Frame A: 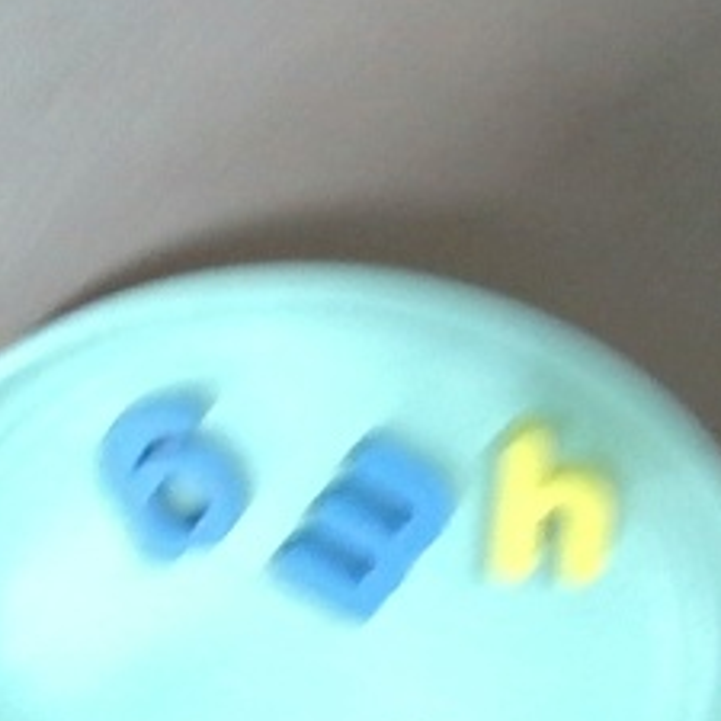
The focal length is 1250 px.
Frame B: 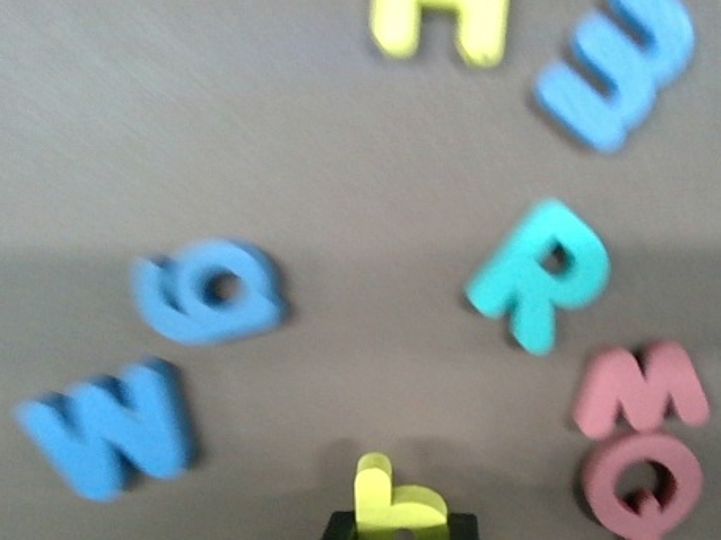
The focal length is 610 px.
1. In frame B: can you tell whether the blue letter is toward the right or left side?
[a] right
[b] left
a
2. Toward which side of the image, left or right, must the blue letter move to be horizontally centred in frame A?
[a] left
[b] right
b
